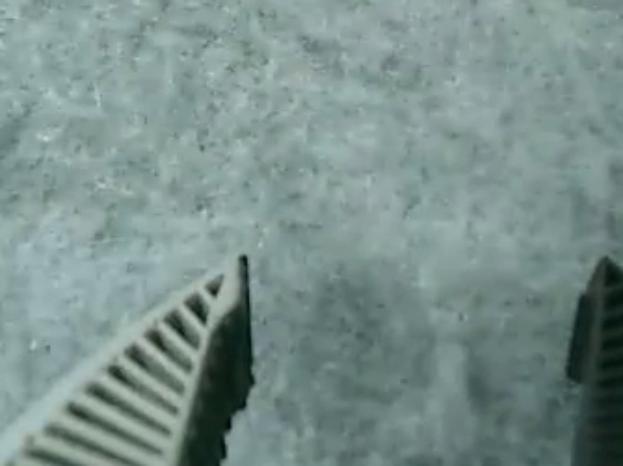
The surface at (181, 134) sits 6.8 inches from the camera.
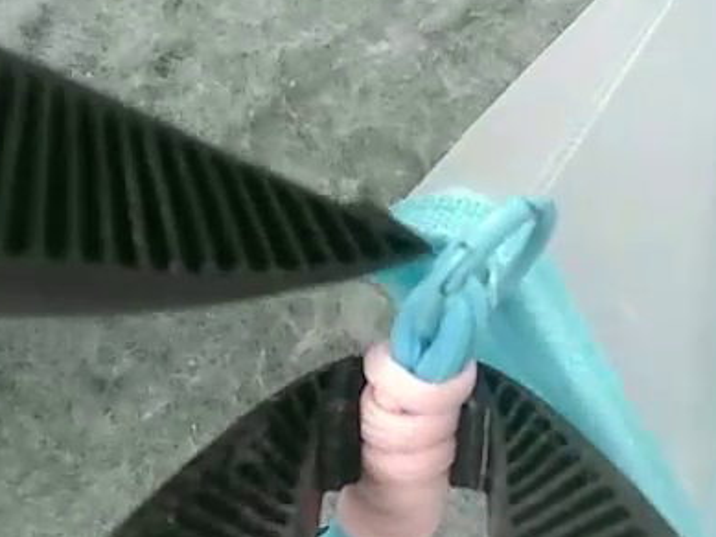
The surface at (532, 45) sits 11.6 inches from the camera.
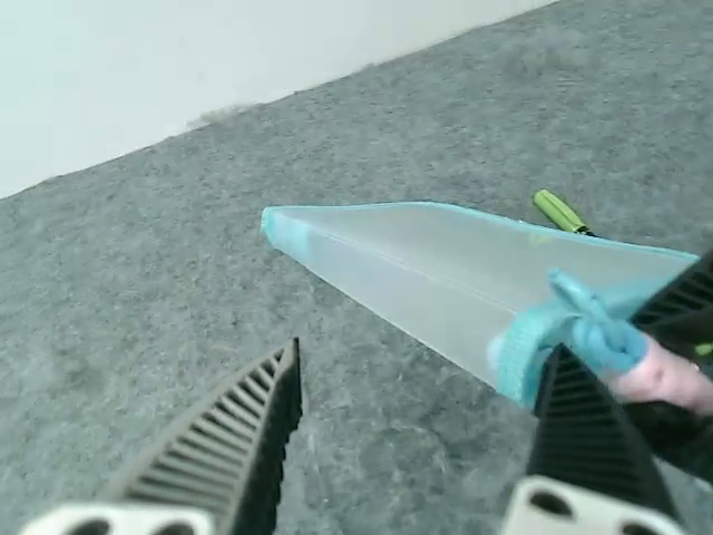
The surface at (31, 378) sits 10.6 inches from the camera.
